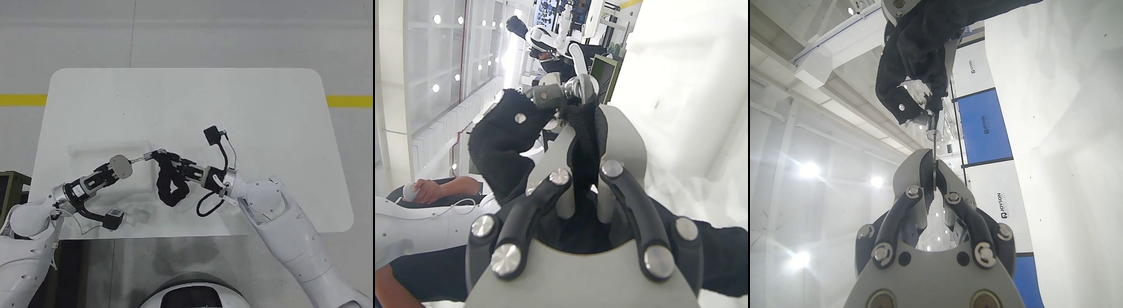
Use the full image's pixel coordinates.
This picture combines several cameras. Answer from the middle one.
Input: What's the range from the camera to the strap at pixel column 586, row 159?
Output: 12.3 centimetres
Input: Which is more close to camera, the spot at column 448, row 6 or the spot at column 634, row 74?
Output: the spot at column 634, row 74
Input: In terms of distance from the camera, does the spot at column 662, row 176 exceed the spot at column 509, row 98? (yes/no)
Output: yes
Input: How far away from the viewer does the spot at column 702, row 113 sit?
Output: 17.3 centimetres
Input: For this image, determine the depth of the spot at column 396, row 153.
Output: 460.0 centimetres
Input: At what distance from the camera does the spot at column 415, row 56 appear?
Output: 425.2 centimetres
